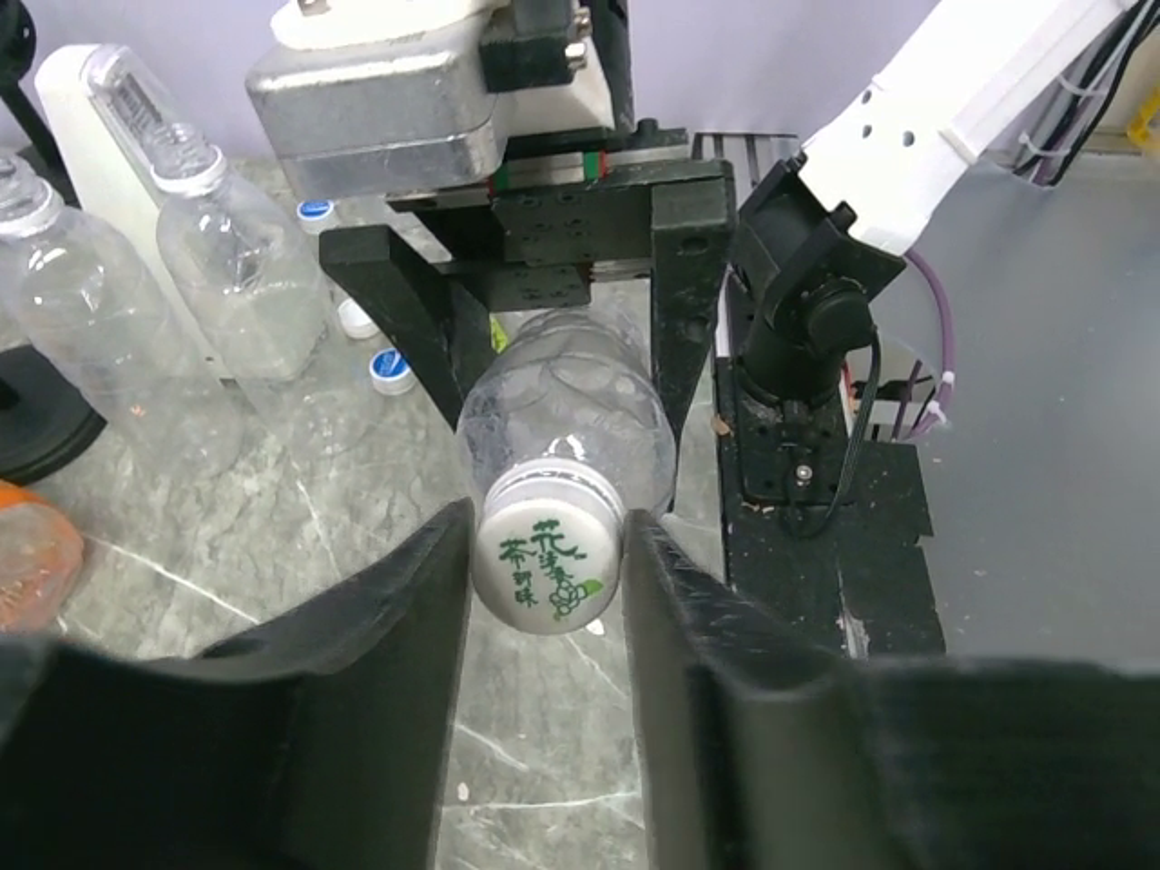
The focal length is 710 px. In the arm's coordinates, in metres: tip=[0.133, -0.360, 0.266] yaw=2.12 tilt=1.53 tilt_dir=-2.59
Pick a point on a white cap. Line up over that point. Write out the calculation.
White cap: at (546, 557)
Spot straight below the gripper: (549, 523)
Gap right in the picture ≈ 0.000 m
Gap up in the picture ≈ -0.013 m
Picture right, in the arm's axes = (cos(yaw), sin(yaw)) = (cos(2.12), sin(2.12)) = (-0.522, 0.853)
Picture up, in the arm's axes = (-sin(yaw), cos(yaw)) = (-0.853, -0.522)
Move = gap right × picture right + gap up × picture up = 0.000 × (-0.522, 0.853) + (-0.013) × (-0.853, -0.522) = (0.011, 0.007) m
Target = tip + move = (0.133, -0.360) + (0.011, 0.007) = (0.144, -0.353) m
Length of the move = √(0.011² + 0.007²) = 0.013 m
Lined up to begin with (within 0.02 m)? 0.013 < 0.02, so yes
